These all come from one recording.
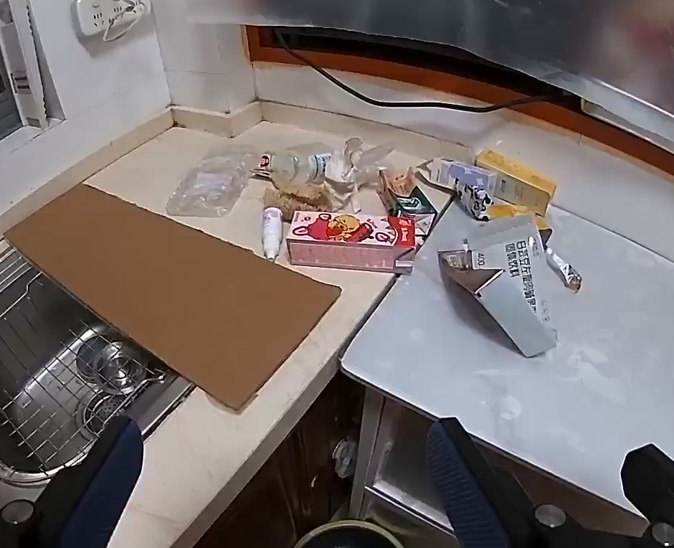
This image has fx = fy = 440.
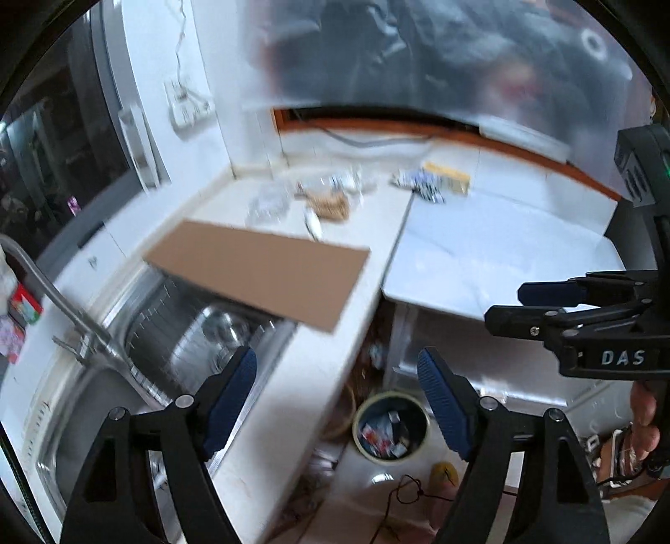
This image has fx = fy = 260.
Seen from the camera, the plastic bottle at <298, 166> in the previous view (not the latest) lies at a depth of 54.1cm.
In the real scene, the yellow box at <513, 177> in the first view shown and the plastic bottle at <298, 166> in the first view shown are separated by 28.2cm, point to point.
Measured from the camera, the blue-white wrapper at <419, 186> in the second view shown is 52.5cm away.
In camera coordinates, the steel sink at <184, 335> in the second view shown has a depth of 49.4cm.
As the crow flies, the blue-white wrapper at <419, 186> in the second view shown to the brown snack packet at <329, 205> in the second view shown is 21.8cm.
